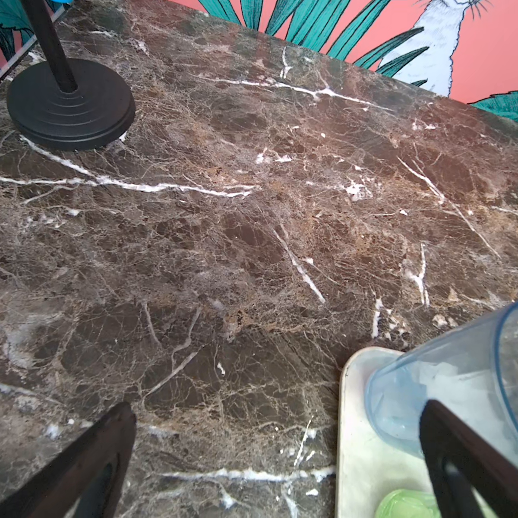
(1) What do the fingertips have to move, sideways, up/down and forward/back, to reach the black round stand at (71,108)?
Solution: 0.194 meters left; 0.075 meters up; 0.254 meters forward.
